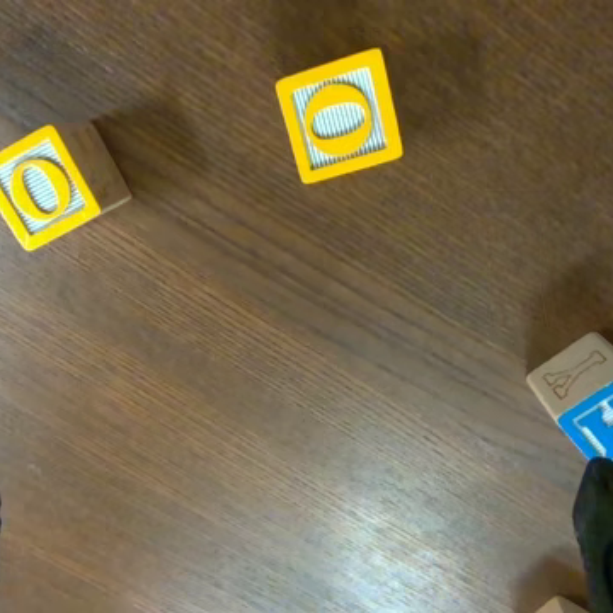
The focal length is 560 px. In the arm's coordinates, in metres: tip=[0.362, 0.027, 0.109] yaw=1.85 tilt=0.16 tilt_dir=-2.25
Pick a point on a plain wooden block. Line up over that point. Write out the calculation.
Plain wooden block: at (596, 392)
Going straight down, the gripper lands at: (297, 297)
Gap right in the image ≈ 0.099 m
Gap up in the image ≈ -0.019 m
Image right, in the arm's axes = (cos(yaw), sin(yaw)) = (cos(1.85), sin(1.85)) = (-0.276, 0.961)
Image up, in the arm's axes = (-sin(yaw), cos(yaw)) = (-0.961, -0.276)
Move = gap right × image right + gap up × image up = 0.099 × (-0.276, 0.961) + (-0.019) × (-0.961, -0.276) = (-0.009, 0.100) m
Target = tip + move = (0.362, 0.027) + (-0.009, 0.100) = (0.353, 0.127) m
Length of the move = √((-0.009)² + 0.100²) = 0.100 m
Lined up already (within 0.02 m)? 0.100 ≥ 0.02, so no
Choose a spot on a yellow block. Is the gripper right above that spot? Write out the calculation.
Yellow block: at (334, 92)
Going straight down, the gripper lands at: (297, 297)
Gap right in the image ≈ 0.011 m
Gap up in the image ≈ 0.070 m
Image right, in the arm's axes = (cos(yaw), sin(yaw)) = (cos(1.85), sin(1.85)) = (-0.276, 0.961)
Image up, in the arm's axes = (-sin(yaw), cos(yaw)) = (-0.961, -0.276)
Move = gap right × image right + gap up × image up = 0.011 × (-0.276, 0.961) + 0.070 × (-0.961, -0.276) = (-0.070, -0.009) m
Target = tip + move = (0.362, 0.027) + (-0.070, -0.009) = (0.292, 0.018) m
Length of the move = √((-0.070)² + (-0.009)²) = 0.071 m
Lined up (within 0.02 m)? 0.071 ≥ 0.02, so no
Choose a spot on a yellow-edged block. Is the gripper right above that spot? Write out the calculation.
Yellow-edged block: at (51, 179)
Going straight down, the gripper lands at: (297, 297)
Gap right in the image ≈ -0.074 m
Gap up in the image ≈ 0.045 m
Image right, in the arm's axes = (cos(yaw), sin(yaw)) = (cos(1.85), sin(1.85)) = (-0.276, 0.961)
Image up, in the arm's axes = (-sin(yaw), cos(yaw)) = (-0.961, -0.276)
Move = gap right × image right + gap up × image up = -0.074 × (-0.276, 0.961) + 0.045 × (-0.961, -0.276) = (-0.023, -0.084) m
Target = tip + move = (0.362, 0.027) + (-0.023, -0.084) = (0.339, -0.057) m
Length of the move = √((-0.023)² + (-0.084)²) = 0.087 m
Lined up (within 0.02 m)? 0.087 ≥ 0.02, so no
